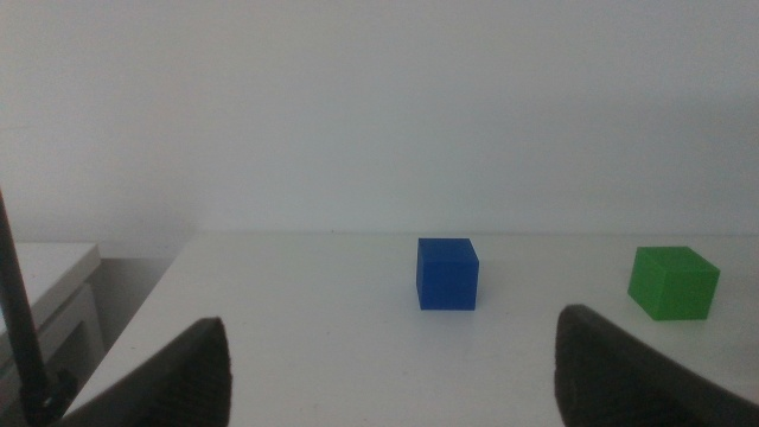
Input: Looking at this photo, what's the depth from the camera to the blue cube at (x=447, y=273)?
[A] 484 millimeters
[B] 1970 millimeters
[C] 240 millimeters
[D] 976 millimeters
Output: [A]
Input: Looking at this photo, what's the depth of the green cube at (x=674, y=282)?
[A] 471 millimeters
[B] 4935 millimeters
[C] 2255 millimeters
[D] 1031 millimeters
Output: [A]
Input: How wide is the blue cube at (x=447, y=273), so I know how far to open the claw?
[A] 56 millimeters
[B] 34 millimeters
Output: [A]
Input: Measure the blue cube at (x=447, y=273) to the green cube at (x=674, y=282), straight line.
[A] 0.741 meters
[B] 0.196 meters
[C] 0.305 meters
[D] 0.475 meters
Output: [B]
